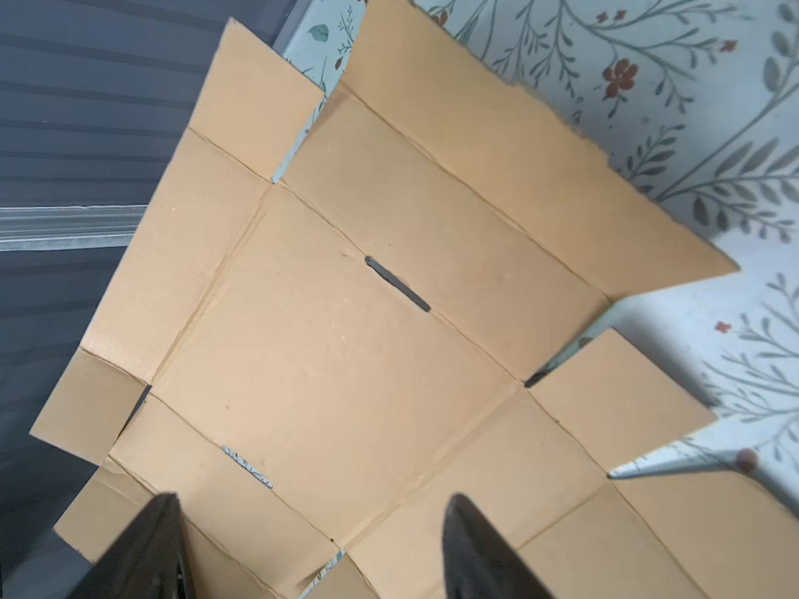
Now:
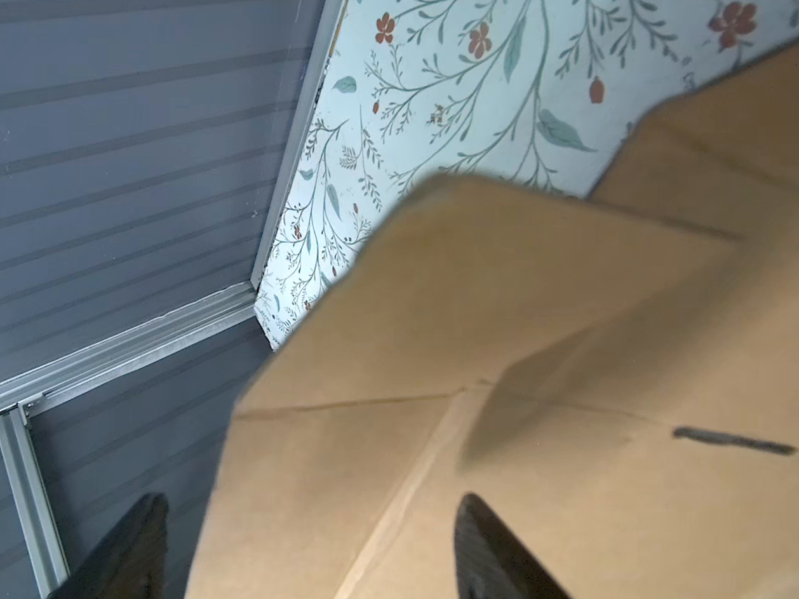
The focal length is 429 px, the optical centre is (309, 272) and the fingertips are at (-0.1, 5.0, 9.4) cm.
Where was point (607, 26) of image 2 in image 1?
[534, 48]
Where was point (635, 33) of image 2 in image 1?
[551, 62]
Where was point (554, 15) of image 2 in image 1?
[499, 24]
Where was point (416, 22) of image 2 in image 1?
out of view
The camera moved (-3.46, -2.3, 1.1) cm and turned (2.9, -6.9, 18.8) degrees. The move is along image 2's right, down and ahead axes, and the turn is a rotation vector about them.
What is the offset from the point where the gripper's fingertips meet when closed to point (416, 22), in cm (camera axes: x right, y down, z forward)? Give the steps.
Same point in image 1: out of view, so can't triangulate
Estimated depth ≈ 26.4 cm
Right of the camera ≈ 6.6 cm
Down from the camera ≈ -14.4 cm
Offset = (right, down, depth) − fingertips = (6.6, -14.4, 26.4) − (-0.1, 5.0, 9.4) = (6.7, -19.4, 17.0) cm
Would the fingertips close on that exact spot? no
